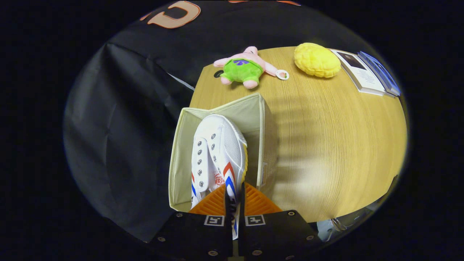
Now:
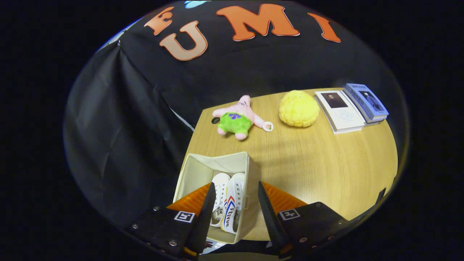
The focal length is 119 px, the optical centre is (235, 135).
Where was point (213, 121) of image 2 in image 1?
[215, 76]
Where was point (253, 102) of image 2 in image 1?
[261, 54]
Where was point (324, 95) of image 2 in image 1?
[340, 54]
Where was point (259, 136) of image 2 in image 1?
[273, 85]
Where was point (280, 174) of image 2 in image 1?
[304, 131]
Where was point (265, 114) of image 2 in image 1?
[277, 64]
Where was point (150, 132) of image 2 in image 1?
[148, 101]
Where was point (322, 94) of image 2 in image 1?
[338, 53]
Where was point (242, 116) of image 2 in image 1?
[250, 61]
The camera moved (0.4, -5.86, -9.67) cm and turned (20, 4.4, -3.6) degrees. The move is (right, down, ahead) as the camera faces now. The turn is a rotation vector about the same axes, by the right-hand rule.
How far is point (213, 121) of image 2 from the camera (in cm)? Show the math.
In image 1: (215, 76)
Lens distortion: too large to triangulate
Depth by eye ~ 74.7 cm
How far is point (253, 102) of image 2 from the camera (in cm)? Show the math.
In image 1: (261, 54)
Lens distortion: too large to triangulate
Depth by eye ~ 67.1 cm
